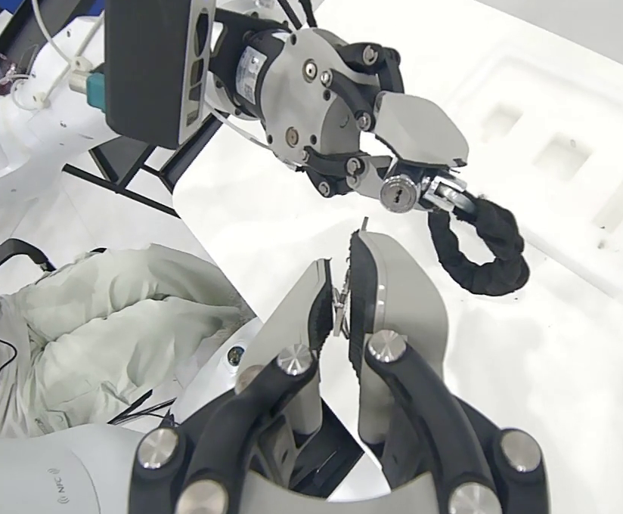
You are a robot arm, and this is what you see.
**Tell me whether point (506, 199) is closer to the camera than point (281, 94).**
no

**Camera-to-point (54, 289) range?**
89.3 centimeters

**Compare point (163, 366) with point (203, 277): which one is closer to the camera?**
point (163, 366)

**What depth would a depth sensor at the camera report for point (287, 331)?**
9.9 centimeters

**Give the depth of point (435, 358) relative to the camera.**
9.4 centimeters

